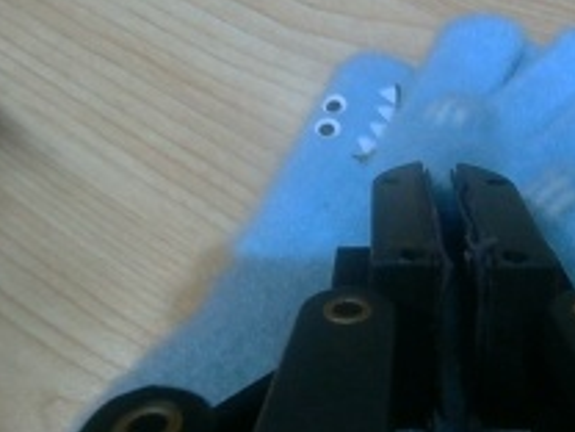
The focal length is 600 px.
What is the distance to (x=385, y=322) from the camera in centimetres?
6.9

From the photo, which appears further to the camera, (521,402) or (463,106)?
(463,106)

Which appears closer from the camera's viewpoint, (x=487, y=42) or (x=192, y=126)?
(x=487, y=42)

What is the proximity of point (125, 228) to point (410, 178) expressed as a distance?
0.269 ft

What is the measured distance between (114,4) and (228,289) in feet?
0.39

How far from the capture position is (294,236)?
0.363ft

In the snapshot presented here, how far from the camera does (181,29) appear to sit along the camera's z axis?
0.583ft

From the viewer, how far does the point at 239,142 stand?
155 millimetres

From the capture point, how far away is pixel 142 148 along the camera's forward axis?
162 mm

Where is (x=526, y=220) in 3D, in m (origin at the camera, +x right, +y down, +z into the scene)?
(0.033, 0.001, 0.080)

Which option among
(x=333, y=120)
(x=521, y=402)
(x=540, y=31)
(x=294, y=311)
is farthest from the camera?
(x=540, y=31)

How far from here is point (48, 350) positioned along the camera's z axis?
0.14 m

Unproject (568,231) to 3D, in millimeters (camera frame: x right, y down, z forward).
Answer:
(45, 3, 91)

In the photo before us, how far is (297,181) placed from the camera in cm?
11.9

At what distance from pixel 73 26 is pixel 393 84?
0.360ft

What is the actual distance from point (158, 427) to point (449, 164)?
0.07 metres

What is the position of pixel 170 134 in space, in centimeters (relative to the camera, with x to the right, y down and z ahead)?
(-3.0, -2.1, 16.2)

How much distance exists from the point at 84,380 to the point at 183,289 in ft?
0.09

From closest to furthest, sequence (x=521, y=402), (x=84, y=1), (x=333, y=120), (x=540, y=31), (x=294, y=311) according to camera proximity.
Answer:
(x=521, y=402) → (x=294, y=311) → (x=333, y=120) → (x=540, y=31) → (x=84, y=1)

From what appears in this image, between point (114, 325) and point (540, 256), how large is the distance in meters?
0.10

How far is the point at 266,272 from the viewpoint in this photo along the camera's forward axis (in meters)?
0.11

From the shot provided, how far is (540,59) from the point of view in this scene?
0.386 feet

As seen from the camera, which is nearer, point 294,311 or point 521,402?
point 521,402
